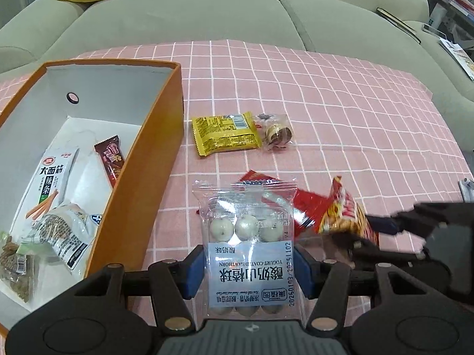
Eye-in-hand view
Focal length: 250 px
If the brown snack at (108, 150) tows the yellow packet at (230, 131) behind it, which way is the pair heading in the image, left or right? Left
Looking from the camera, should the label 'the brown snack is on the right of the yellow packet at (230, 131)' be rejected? Yes
